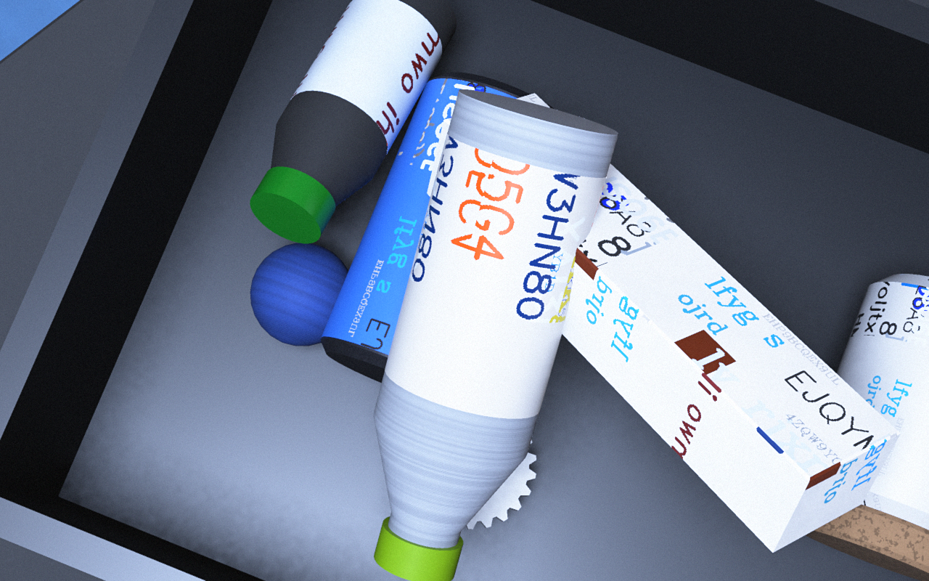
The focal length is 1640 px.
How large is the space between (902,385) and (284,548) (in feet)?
0.850

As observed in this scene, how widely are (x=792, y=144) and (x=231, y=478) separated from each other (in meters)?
0.280

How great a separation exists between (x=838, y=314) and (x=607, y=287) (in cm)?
19.4

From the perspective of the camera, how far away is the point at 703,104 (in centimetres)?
71.2

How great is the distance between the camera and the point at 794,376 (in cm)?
52.3

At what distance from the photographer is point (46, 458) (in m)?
0.643

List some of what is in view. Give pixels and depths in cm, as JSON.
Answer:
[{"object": "ball", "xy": [297, 292], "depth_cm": 65.5}, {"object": "box", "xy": [717, 371], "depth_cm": 51.8}]

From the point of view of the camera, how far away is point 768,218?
2.313ft

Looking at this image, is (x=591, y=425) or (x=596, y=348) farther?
(x=591, y=425)

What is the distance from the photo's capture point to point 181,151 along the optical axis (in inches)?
26.14

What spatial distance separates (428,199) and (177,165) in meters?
0.110

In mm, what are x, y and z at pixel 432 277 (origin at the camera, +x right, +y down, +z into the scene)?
(-11, -4, 549)

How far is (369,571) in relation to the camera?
2.235ft

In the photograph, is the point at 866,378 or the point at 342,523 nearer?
the point at 866,378

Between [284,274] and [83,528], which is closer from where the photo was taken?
[83,528]

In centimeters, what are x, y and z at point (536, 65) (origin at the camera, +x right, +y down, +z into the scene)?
(3.2, -9.8, 71.4)

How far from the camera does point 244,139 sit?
0.708 metres

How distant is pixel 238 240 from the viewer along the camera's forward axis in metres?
0.702
